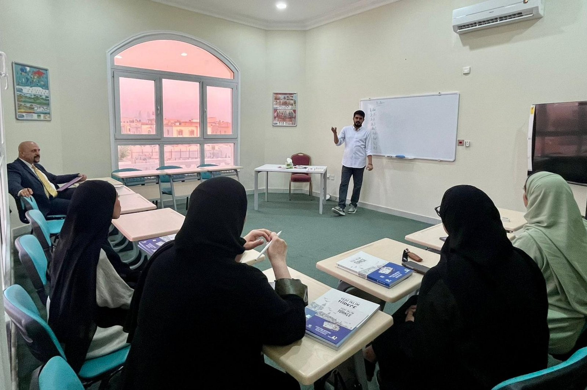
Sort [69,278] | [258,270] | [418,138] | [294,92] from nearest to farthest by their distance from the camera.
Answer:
[258,270], [69,278], [418,138], [294,92]

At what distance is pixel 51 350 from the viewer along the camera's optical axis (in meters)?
1.18

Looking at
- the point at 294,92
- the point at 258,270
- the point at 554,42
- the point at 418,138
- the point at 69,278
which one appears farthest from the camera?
the point at 294,92

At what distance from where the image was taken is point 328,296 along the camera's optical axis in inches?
55.6

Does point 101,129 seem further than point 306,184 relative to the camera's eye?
No

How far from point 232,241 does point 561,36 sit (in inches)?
174

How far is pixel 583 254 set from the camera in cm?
149

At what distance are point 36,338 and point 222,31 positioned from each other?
621 cm

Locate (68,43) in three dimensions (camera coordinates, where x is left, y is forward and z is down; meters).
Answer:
(3.10, 4.83, -2.08)

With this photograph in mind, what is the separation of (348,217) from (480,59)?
9.03 feet

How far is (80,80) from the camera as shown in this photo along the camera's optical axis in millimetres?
5004

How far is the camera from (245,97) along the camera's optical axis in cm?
680

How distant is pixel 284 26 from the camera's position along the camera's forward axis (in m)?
6.82

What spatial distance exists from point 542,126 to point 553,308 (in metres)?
3.03

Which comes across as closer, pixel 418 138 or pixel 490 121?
pixel 490 121

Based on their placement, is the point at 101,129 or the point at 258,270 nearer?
the point at 258,270

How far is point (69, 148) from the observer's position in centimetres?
501

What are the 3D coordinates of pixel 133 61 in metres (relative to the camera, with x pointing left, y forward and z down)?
(2.52, 5.53, -2.11)

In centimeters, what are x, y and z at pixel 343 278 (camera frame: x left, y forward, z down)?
(-24, 168, 40)

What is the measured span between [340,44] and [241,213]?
229 inches

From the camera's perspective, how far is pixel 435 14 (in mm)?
4793

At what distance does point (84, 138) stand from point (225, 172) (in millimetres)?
2159

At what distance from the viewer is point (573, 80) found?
367 cm
